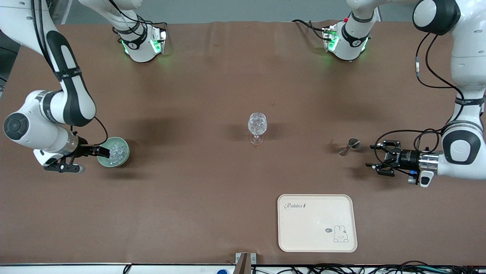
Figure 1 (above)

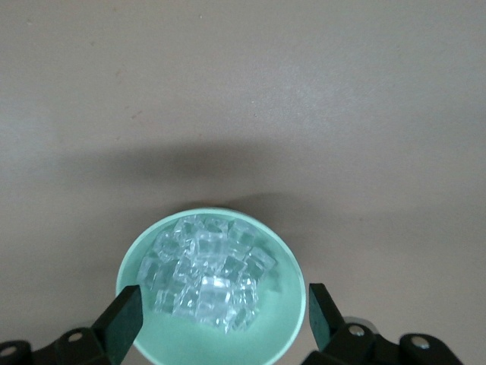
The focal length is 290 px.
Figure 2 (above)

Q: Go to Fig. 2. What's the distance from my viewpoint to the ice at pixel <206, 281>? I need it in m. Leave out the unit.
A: 0.232
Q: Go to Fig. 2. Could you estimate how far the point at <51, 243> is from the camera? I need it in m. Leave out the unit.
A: 0.258
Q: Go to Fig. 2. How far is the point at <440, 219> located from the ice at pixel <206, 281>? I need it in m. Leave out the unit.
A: 0.203
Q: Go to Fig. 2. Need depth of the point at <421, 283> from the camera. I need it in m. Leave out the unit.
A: 0.259
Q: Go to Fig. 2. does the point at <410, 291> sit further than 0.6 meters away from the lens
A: No
